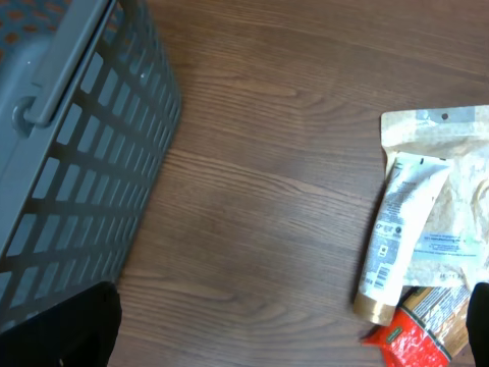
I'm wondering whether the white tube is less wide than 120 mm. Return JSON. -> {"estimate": true}
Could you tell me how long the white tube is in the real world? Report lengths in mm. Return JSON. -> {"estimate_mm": 212}
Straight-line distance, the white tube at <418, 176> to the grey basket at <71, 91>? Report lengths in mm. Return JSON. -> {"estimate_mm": 360}
